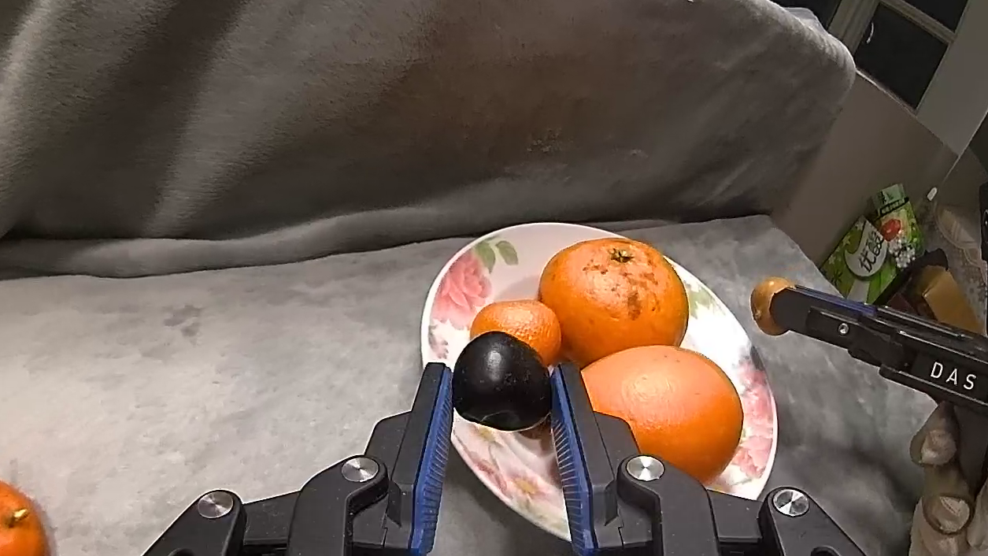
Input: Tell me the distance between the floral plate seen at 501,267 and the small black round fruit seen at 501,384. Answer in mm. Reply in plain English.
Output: Approximately 132 millimetres.
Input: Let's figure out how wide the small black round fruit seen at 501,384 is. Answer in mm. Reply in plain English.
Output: roughly 24 millimetres
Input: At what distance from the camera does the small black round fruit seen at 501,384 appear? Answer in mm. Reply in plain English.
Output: I'd estimate 115 millimetres.
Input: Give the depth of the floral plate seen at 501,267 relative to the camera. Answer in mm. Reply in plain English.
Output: It's 245 millimetres away.
